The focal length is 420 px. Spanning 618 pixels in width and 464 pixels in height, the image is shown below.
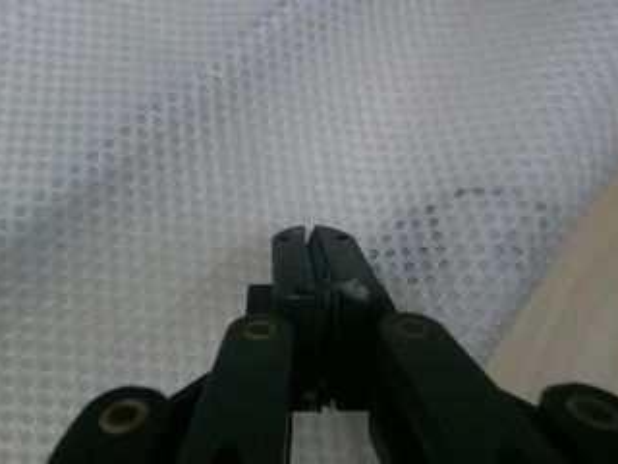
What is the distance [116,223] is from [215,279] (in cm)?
3.1

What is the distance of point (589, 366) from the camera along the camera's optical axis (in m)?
0.121

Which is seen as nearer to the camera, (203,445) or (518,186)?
(203,445)

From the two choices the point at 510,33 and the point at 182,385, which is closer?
the point at 182,385

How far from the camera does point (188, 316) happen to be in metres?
0.105

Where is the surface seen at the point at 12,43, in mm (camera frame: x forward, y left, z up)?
(129, 97, 62)

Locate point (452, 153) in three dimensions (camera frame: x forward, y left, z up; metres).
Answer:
(0.130, -0.043, 0.024)

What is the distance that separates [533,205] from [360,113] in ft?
0.202

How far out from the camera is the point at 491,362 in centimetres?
10.1

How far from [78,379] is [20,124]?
7.8 cm

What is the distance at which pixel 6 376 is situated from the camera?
0.288ft

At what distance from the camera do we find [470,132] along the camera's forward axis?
0.133 meters

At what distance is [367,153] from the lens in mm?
136

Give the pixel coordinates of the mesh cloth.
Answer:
(155,145)

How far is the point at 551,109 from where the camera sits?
0.127 metres

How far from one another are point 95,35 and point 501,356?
0.153m

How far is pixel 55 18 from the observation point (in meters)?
0.137

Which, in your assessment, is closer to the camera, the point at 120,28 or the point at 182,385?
the point at 182,385
